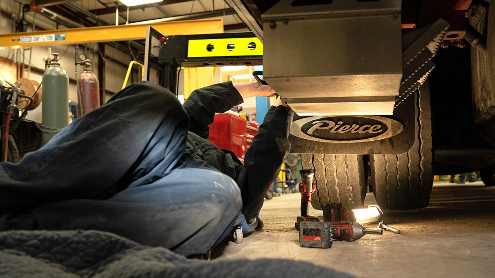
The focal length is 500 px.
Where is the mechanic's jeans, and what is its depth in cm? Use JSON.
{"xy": [120, 178], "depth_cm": 181.0}
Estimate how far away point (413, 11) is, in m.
2.09
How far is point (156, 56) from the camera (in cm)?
339.4
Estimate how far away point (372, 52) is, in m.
1.81
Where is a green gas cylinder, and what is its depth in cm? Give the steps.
Pixel: (54, 99)
Edge pixels: (49, 140), (56, 53)
Size in pixels = √((56 − 49)² + (140 − 53)²) = 87 px
Physical size ≈ 77.3 cm
Distance from the camera = focal length × physical size / size in pixels = 500 × 77.3 / 87 = 444.3 cm
